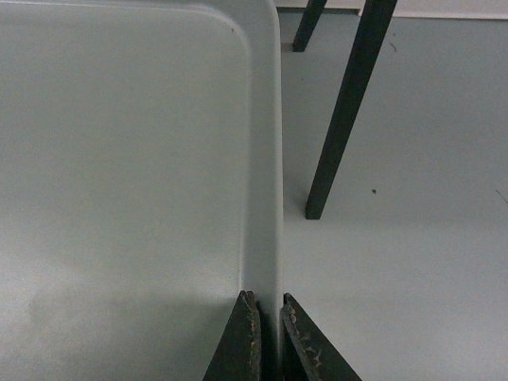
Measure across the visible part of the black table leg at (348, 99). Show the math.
Physical span: about 4.2 cm
Endpoints: (337, 96), (360, 104)
Span in pixels = sqrt((360 - 337)^2 + (104 - 96)^2) = 24 px
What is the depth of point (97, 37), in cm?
14.5
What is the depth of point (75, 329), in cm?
10.2
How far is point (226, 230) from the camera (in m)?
0.115
